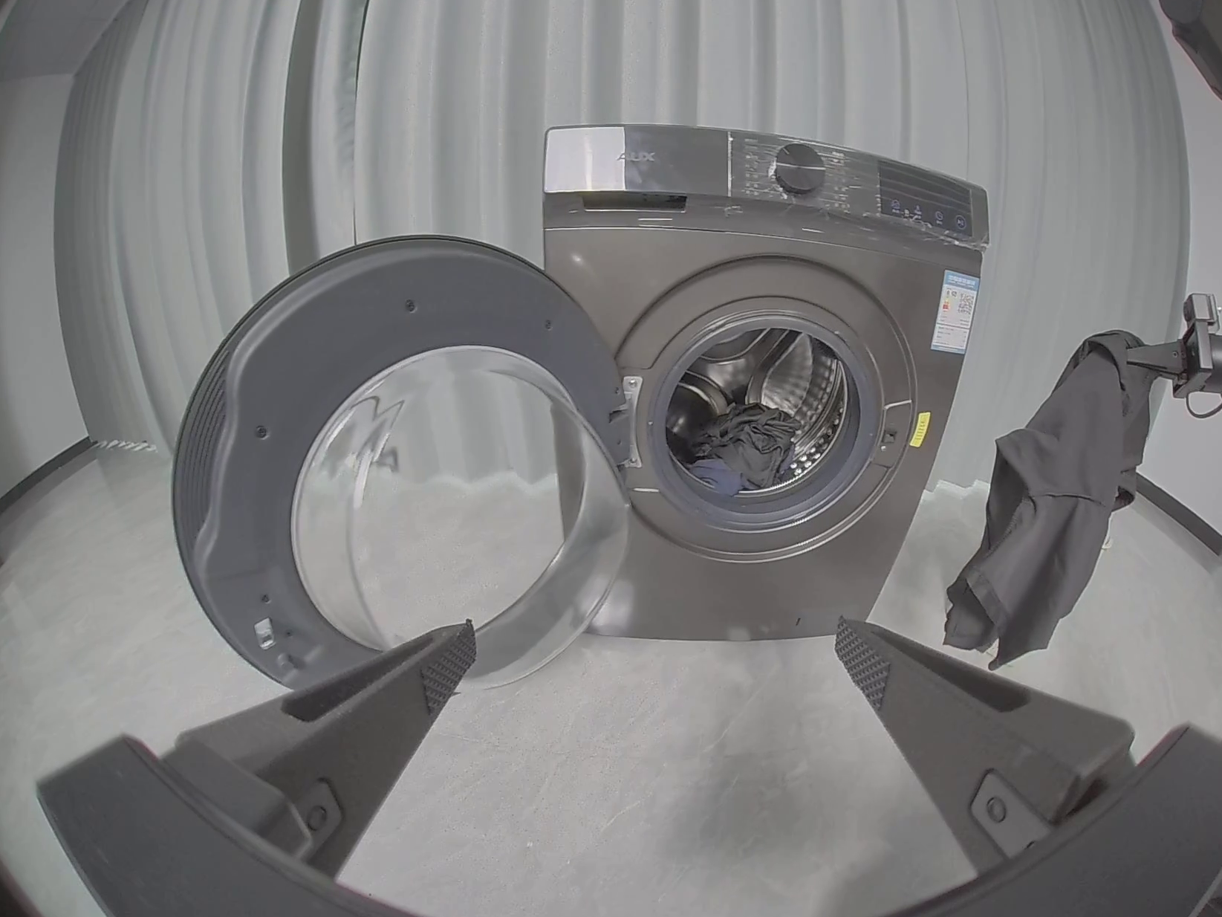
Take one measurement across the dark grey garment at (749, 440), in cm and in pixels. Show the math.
Real span ≈ 16.2 cm
Edges: (713, 420), (786, 460)
Span in the image = √((786 − 713)² + (460 − 420)²) = 83 px
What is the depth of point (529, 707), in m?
0.568
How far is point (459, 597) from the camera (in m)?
0.341
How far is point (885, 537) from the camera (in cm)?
59.3
